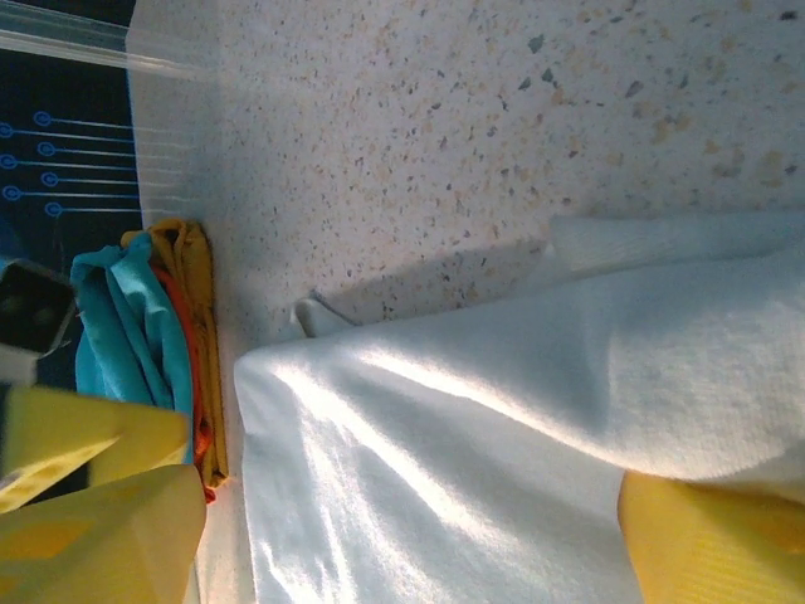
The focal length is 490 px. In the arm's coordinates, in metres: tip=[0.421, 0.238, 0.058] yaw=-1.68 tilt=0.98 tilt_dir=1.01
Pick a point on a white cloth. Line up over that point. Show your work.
White cloth: pixel (418, 468)
Going straight down, the gripper lands at: (531, 448)
Offset right in the picture ≈ -0.035 m
Offset up in the picture ≈ -0.015 m
Picture right, in the arm's axes = (cos(yaw), sin(yaw)) = (cos(-1.68), sin(-1.68)) = (-0.109, -0.994)
Picture up, in the arm's axes = (-sin(yaw), cos(yaw)) = (0.994, -0.109)
Move = offset right × picture right + offset up × picture up = -0.035 × (-0.109, -0.994) + (-0.015) × (0.994, -0.109) = (-0.011, 0.036) m
Target = tip + move = (0.421, 0.238) + (-0.011, 0.036) = (0.410, 0.274) m
Length of the move = √((-0.011)² + 0.036²) = 0.038 m
Already lined up (within 0.02 m)? 0.038 ≥ 0.02, so no
